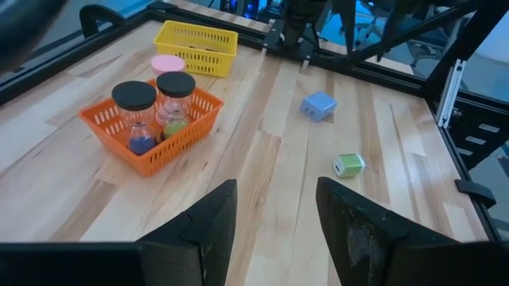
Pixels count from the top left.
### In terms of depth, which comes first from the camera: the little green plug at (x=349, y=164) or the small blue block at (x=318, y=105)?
It's the little green plug.

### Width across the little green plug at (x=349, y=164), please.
Around 0.05m across.

